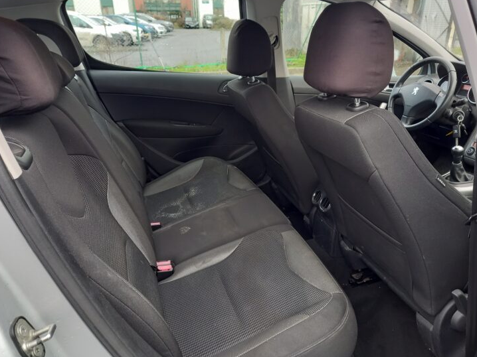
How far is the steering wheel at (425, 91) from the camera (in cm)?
187.8
